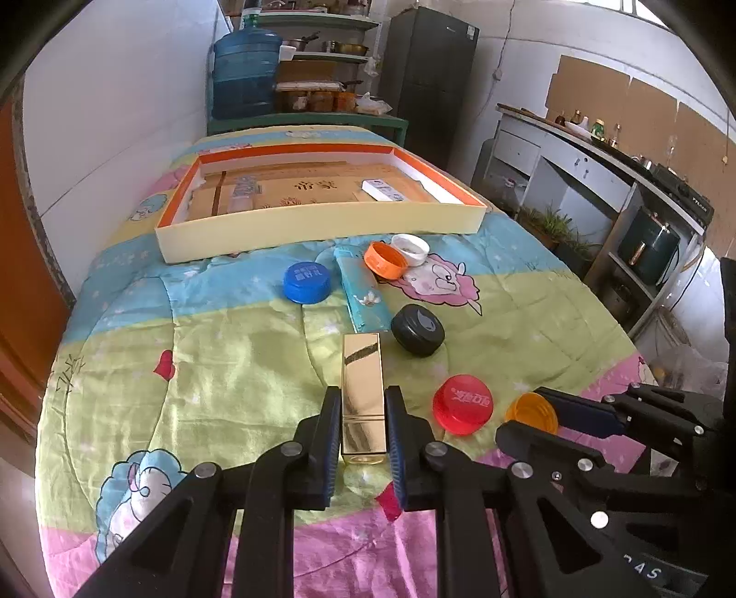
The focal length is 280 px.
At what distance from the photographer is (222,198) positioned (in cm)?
24.8

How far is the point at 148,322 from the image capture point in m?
0.139

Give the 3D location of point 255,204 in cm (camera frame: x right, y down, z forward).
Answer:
(-10.8, -11.6, 24.8)

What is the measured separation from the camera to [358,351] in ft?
0.424

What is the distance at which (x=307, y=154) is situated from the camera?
0.351 meters

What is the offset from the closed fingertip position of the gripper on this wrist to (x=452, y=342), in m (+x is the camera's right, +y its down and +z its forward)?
(0.053, -0.022, 0.033)

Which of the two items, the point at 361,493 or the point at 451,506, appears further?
the point at 361,493

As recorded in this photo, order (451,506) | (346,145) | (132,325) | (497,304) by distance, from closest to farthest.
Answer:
1. (451,506)
2. (132,325)
3. (497,304)
4. (346,145)

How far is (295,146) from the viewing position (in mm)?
337

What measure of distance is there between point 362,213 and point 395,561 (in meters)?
0.223

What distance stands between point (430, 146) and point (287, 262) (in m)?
2.307

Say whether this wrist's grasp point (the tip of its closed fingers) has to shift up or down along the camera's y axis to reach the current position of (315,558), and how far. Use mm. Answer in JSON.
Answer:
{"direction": "down", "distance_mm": 57}

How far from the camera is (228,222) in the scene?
6.90 inches

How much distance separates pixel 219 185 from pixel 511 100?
2259mm

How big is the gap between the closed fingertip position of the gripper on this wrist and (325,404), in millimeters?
30

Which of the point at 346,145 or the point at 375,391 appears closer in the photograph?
the point at 375,391

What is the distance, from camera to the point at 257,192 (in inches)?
10.40

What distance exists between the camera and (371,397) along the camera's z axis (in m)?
0.114

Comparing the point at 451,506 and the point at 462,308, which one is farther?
the point at 462,308

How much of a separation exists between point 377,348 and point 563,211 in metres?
1.677

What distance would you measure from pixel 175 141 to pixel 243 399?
612mm

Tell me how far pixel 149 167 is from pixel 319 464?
491mm

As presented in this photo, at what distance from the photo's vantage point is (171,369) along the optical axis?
0.403ft

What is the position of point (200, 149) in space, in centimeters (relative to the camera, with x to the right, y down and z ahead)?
(-35.8, -37.6, 45.5)

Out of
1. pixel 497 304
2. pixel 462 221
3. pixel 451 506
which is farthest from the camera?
pixel 462 221

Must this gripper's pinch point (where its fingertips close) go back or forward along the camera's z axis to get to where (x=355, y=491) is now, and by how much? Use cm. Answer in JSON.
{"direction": "back", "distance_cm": 2.9}

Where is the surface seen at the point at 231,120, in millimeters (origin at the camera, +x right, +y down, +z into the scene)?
(-487, -731, 751)
